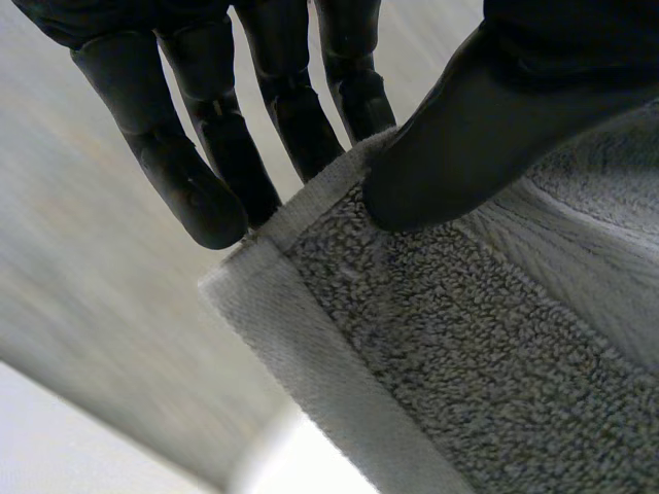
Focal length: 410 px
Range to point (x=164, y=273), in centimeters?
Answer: Roughly 52.5 cm.
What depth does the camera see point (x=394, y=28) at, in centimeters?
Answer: Roughly 56.4 cm.
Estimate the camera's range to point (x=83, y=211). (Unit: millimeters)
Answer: Roughly 496 mm.
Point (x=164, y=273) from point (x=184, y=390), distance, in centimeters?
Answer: Roughly 16.4 cm.
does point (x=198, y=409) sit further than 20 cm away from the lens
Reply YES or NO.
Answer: YES.
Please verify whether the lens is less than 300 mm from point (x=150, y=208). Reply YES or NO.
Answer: NO.
